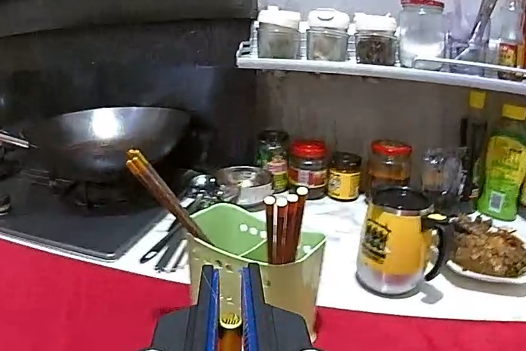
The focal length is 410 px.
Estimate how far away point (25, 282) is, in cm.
53.4
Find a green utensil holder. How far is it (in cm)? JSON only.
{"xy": [291, 287], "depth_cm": 37.4}
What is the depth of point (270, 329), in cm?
8.9
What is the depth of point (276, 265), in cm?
36.2
